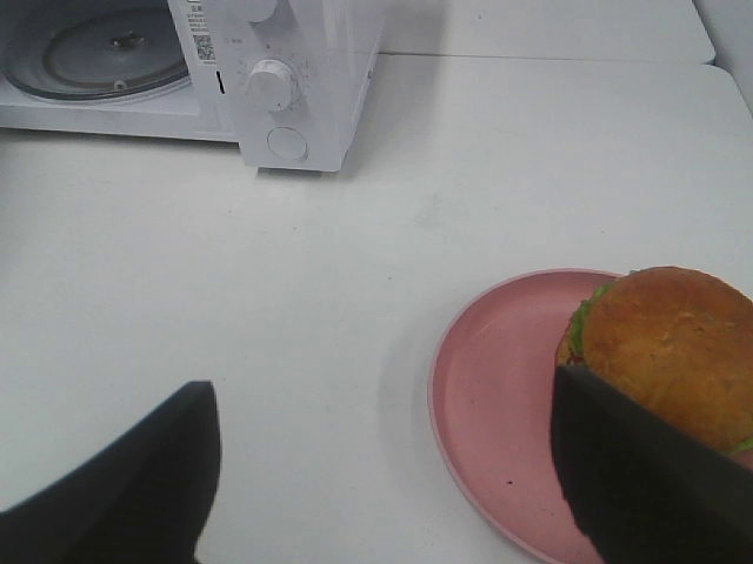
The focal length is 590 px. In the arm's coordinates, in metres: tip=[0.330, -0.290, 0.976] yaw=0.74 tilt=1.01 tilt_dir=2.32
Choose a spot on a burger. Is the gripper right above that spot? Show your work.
Burger: pixel (665, 353)
Spot straight below the gripper: below the image
Gap right in the image: about 0.147 m
Gap up in the image: about 0.092 m
Image right, in the arm's axes = (cos(yaw), sin(yaw)) = (cos(0.74), sin(0.74)) = (0.738, 0.674)
Image up, in the arm's axes = (-sin(yaw), cos(yaw)) = (-0.674, 0.738)
Move = gap right * image right + gap up * image up = 0.147 * (0.738, 0.674) + 0.092 * (-0.674, 0.738) = (0.046, 0.167) m
New position = tip + move = (0.330, -0.290) + (0.046, 0.167) = (0.376, -0.123) m
Length of the move = sqrt(0.046^2 + 0.167^2) = 0.173 m
Lined up (within 0.02 m)? 0.173 >= 0.02, so no
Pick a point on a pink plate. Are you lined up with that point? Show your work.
Pink plate: pixel (493, 410)
Spot straight below the gripper: below the image
Gap right in the image: about 0.082 m
Gap up in the image: about 0.104 m
Image right, in the arm's axes = (cos(yaw), sin(yaw)) = (cos(0.74), sin(0.74)) = (0.738, 0.674)
Image up, in the arm's axes = (-sin(yaw), cos(yaw)) = (-0.674, 0.738)
Move = gap right * image right + gap up * image up = 0.082 * (0.738, 0.674) + 0.104 * (-0.674, 0.738) = (-0.010, 0.132) m
New position = tip + move = (0.330, -0.290) + (-0.010, 0.132) = (0.320, -0.158) m
Length of the move = sqrt((-0.010)^2 + 0.132^2) = 0.132 m
Lined up (within 0.02 m)? 0.132 >= 0.02, so no
